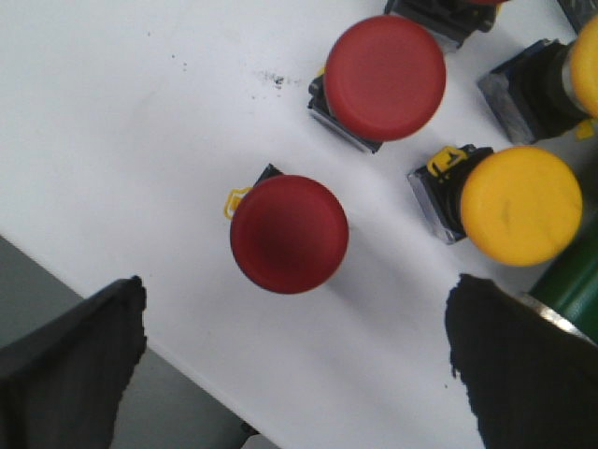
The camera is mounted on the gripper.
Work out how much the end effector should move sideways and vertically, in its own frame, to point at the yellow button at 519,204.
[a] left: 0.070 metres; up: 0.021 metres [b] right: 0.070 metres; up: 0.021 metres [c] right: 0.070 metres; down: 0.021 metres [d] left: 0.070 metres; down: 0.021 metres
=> [b] right: 0.070 metres; up: 0.021 metres
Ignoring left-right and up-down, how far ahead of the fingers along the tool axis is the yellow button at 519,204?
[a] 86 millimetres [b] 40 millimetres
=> [b] 40 millimetres
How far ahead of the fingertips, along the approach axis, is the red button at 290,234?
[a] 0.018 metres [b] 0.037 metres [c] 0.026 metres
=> [b] 0.037 metres
